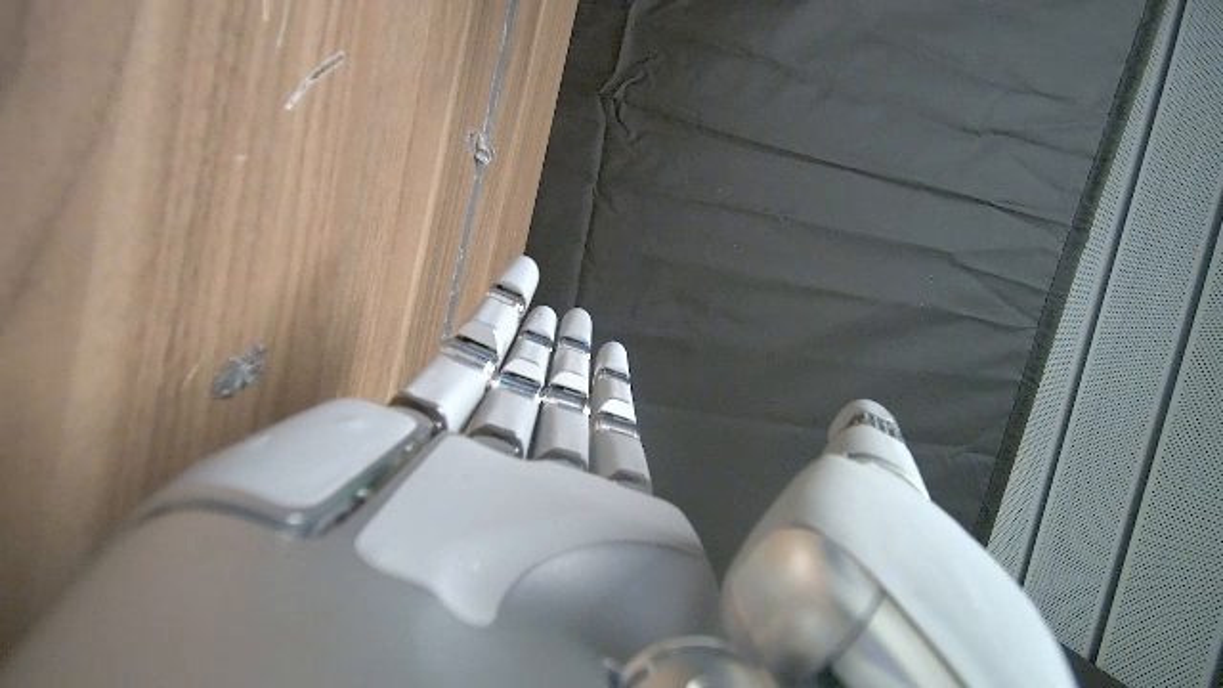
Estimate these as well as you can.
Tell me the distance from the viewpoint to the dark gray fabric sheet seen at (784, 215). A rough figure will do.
Looks like 25 in.
